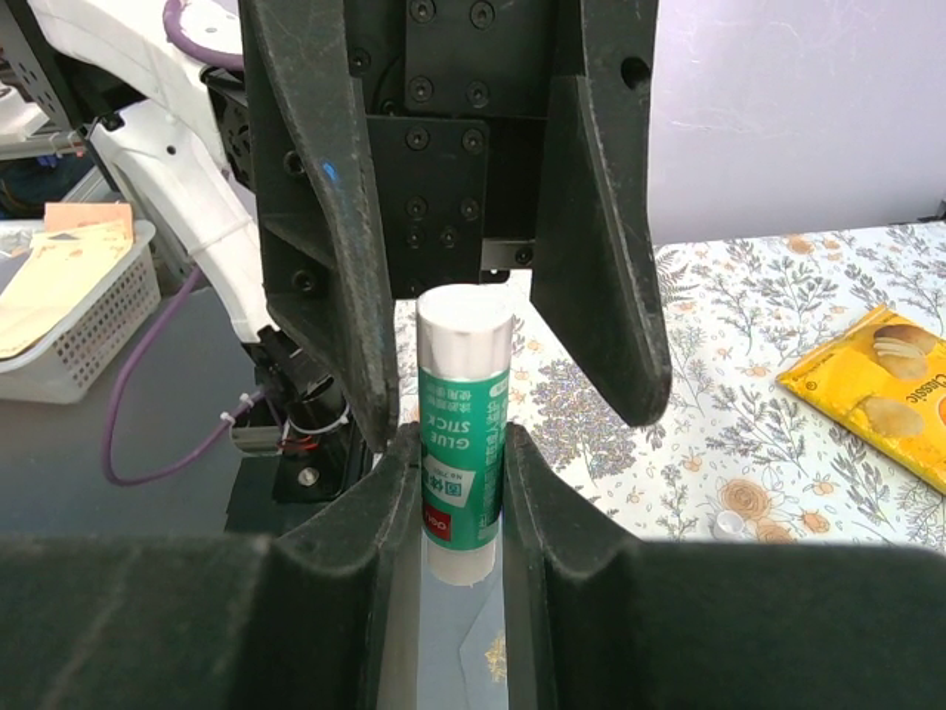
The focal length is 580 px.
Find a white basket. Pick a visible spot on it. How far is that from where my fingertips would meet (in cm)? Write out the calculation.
Where the fingertips would meet: at (468, 436), depth ≈ 14.9 cm
White basket: at (56, 370), depth ≈ 61.9 cm
Ahead = object depth − fingertip depth = 61.9 − 14.9 = 47.0 cm
Right of the fingertips ≈ -44.8 cm
Down from the fingertips ≈ -0.9 cm
Straight-line distance = √(ahead² + right² + down²) = √(47.0² + (-44.8)² + (-0.9)²) = 64.9 cm
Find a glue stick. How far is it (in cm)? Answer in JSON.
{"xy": [464, 321], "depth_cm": 11.0}
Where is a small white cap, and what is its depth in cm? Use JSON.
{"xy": [454, 568], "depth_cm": 14.1}
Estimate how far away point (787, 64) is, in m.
0.646
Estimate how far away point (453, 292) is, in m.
0.117
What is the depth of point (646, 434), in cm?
55.7
